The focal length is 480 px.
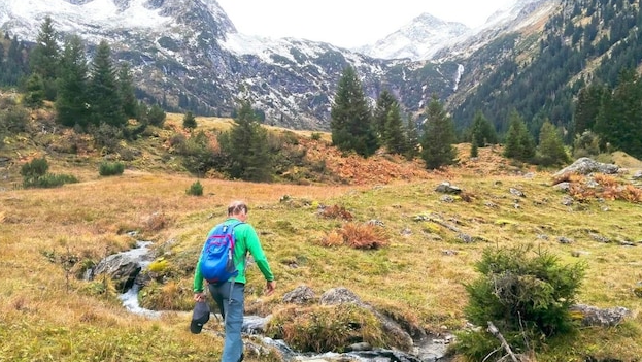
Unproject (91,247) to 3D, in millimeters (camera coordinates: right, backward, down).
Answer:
(-8648, -18863, 2487)

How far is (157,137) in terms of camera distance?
57.0 metres

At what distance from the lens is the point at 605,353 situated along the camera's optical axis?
858 centimetres

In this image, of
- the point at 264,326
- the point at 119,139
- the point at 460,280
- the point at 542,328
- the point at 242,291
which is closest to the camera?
the point at 242,291

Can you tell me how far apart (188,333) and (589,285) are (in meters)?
12.5

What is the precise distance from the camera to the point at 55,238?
19.7m

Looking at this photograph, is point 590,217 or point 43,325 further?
point 590,217

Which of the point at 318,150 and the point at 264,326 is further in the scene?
the point at 318,150

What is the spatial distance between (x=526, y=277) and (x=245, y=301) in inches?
294

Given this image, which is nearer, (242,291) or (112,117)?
(242,291)

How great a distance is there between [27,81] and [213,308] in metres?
59.1

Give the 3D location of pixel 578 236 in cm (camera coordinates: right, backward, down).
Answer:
(1246, -2266, 269)

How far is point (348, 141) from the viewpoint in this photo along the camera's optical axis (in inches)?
2244

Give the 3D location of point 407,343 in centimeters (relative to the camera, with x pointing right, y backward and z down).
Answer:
(206, -1137, 385)

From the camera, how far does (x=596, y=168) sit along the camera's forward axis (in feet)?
122

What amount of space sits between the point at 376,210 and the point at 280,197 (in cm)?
605

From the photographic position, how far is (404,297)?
1418 centimetres

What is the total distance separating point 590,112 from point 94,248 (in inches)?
3085

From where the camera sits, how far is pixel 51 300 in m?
10.9

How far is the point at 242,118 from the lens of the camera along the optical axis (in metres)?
46.5

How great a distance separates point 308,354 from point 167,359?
3.34 m

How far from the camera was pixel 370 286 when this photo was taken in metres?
15.0

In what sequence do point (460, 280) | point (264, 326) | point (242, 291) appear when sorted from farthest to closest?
1. point (460, 280)
2. point (264, 326)
3. point (242, 291)
